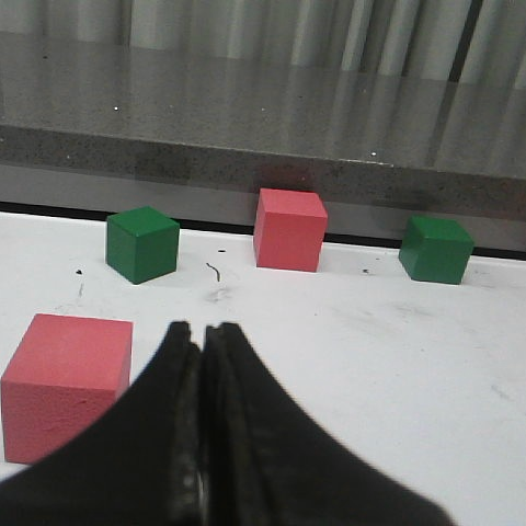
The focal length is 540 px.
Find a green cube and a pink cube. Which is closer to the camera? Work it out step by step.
Green cube: at (435, 249), depth ~ 51.7 cm
Pink cube: at (68, 385), depth ~ 27.3 cm
Compare the depths: 27.3 < 51.7
Closer: pink cube
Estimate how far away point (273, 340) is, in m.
0.424
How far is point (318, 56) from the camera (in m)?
1.153
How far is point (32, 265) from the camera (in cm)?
48.7
